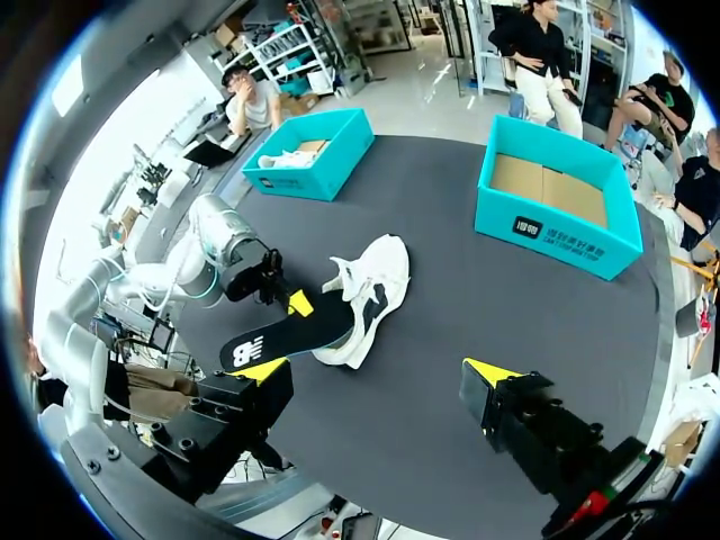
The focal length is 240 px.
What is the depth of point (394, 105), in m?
2.216
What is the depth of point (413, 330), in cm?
44.7
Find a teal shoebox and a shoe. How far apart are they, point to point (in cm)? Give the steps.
Teal shoebox: pixel (554, 191), depth ~ 45.9 cm
Shoe: pixel (374, 281), depth ~ 42.6 cm
Difference across the image ~ 51.8 cm
Depth difference = 45.9 - 42.6 = 3.3 cm
Distance = sqrt(difference across the image**2 + depth difference**2) = sqrt(51.8**2 + 3.3**2) = 51.9 cm
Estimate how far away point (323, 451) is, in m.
0.391
